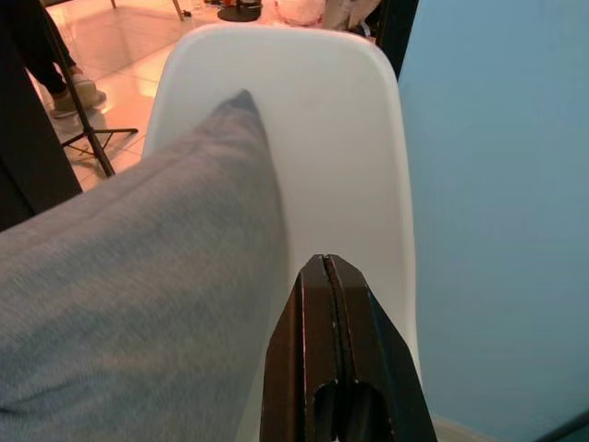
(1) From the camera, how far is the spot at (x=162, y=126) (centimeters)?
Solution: 35.3 cm.
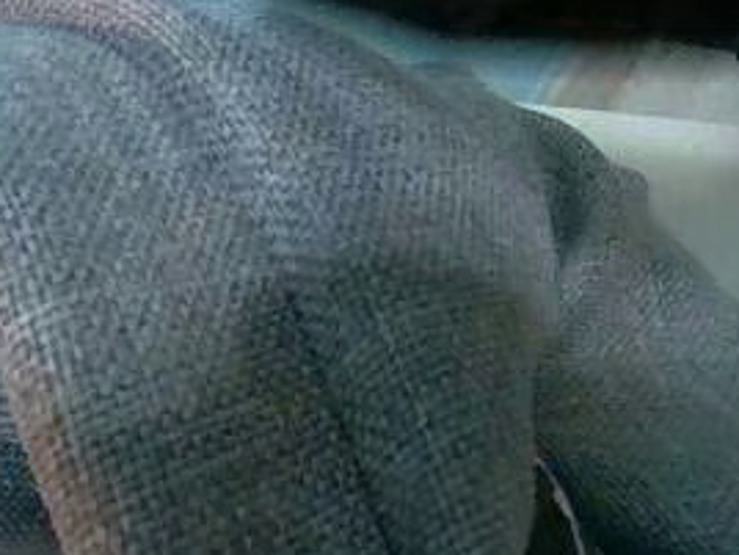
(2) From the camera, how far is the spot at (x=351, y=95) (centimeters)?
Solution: 7.5 cm.
